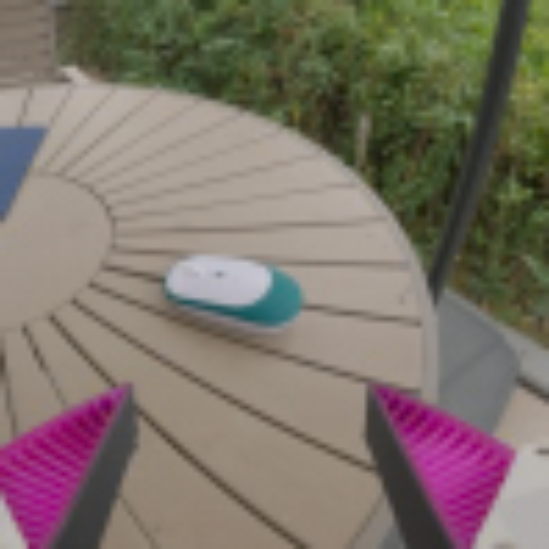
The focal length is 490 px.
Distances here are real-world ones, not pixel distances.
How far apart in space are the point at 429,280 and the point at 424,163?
0.636 m

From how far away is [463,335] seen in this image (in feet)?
4.075

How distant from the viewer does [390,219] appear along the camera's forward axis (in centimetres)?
49.4

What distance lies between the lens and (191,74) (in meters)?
2.266

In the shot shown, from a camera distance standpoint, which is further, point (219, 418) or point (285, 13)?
point (285, 13)

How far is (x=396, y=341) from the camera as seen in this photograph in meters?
0.367

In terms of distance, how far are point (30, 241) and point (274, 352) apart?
238 mm

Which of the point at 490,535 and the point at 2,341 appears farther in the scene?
the point at 2,341

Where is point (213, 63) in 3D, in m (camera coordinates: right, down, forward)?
(-0.288, -0.996, 2.144)

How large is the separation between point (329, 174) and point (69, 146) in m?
0.313

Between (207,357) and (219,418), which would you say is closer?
(219,418)

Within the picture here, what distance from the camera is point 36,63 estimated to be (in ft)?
3.346

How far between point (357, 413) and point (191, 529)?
5.24 inches

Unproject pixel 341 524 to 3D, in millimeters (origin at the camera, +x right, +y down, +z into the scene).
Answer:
(39, 146, 253)

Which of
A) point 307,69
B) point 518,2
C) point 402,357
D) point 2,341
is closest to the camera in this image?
point 2,341

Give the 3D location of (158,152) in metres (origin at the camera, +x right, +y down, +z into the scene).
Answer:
(-0.136, -0.140, 0.542)

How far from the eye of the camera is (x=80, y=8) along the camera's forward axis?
247.9 cm

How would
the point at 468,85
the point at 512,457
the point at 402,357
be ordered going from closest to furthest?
the point at 512,457 < the point at 402,357 < the point at 468,85

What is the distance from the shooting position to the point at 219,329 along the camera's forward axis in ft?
1.172

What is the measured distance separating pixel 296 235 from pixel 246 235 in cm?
4.7

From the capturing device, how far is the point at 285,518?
25.2 cm

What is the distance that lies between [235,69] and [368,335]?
77.01 inches

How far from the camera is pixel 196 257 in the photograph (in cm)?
37.7
